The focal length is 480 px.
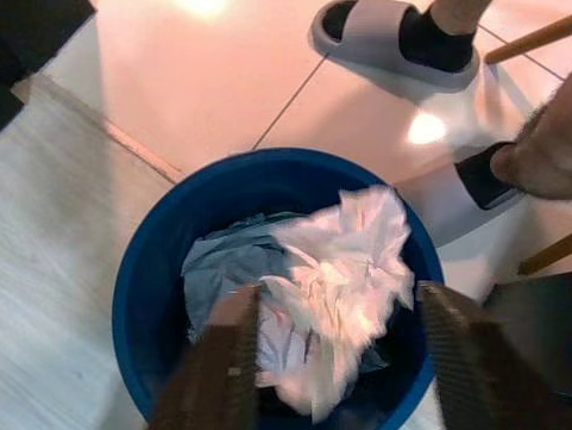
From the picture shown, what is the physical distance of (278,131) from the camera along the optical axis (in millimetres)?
727

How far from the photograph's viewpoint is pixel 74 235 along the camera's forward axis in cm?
69.6

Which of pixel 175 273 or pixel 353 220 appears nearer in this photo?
pixel 353 220

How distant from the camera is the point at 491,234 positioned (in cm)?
67.0

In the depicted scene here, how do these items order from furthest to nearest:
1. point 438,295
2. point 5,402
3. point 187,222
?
point 5,402
point 187,222
point 438,295

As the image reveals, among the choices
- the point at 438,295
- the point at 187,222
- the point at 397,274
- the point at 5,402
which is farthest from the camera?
the point at 5,402

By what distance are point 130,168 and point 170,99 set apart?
12.3 centimetres

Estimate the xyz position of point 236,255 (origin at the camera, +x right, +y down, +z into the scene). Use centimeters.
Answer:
(-5.7, 4.7, 55.0)

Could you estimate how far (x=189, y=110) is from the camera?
2.417 feet

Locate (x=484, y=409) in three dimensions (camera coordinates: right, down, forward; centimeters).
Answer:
(3.1, 3.1, 7.3)

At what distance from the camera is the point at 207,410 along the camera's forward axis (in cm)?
7.3

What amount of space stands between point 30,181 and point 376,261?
56.2cm

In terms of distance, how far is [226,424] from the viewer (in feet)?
0.232

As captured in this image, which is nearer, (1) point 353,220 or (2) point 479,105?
(1) point 353,220

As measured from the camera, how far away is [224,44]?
2.507ft

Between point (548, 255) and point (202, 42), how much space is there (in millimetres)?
600

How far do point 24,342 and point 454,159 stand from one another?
0.669 meters

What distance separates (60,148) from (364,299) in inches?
21.68

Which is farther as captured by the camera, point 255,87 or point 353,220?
point 255,87

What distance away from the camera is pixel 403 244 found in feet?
1.425

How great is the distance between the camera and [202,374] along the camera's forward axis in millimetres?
79

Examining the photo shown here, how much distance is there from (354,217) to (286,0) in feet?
1.727

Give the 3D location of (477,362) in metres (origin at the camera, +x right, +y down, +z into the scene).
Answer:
(0.033, 0.025, 0.079)
